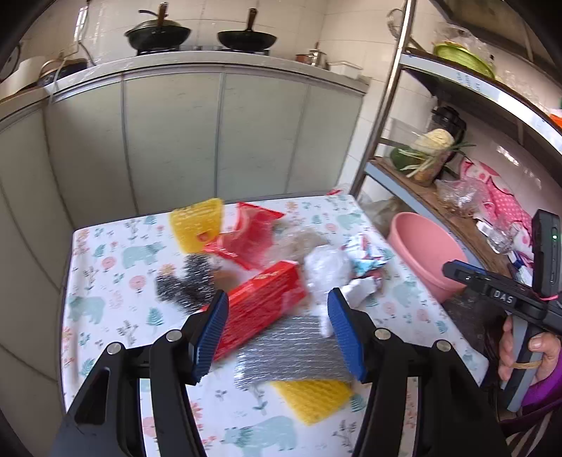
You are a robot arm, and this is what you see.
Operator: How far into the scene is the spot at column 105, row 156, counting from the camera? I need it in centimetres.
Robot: 62.7 cm
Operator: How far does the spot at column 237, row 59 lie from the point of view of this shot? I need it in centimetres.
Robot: 63.9 cm
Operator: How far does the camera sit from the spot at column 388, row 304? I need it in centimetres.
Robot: 26.1 cm
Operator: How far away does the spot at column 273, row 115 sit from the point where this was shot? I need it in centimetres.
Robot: 88.6 cm
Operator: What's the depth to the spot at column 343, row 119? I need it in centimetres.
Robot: 104.8 cm
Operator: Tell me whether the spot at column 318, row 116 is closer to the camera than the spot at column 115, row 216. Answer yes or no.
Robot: No
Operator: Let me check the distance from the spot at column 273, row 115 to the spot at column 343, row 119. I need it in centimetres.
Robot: 41.7 cm
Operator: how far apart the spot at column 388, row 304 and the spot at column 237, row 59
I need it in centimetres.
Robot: 90.1 cm
